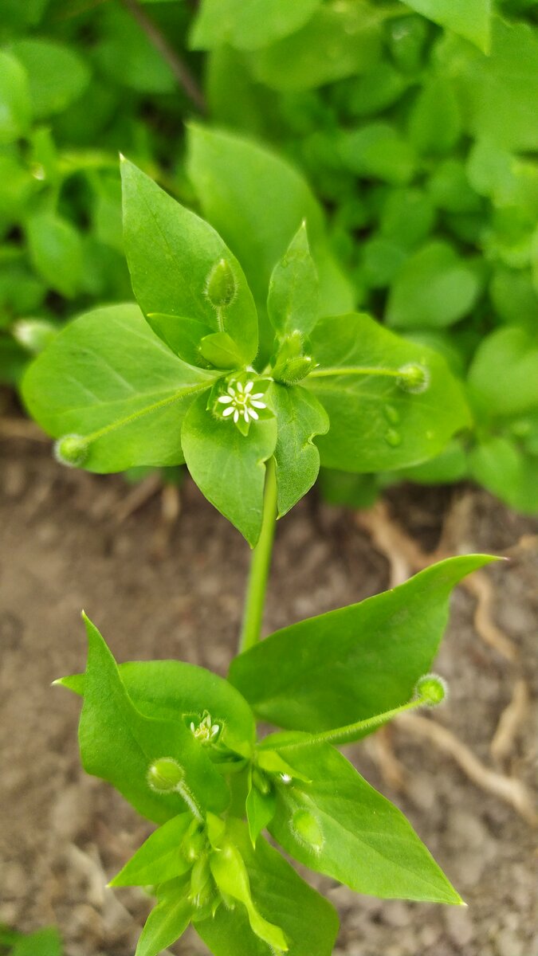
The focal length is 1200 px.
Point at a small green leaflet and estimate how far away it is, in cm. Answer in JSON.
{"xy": [352, 654], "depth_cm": 10.3}
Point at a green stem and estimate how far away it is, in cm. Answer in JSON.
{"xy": [261, 565], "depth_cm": 11.7}
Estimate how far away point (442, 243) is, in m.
0.12
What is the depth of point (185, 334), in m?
0.09
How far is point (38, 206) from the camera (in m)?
0.12
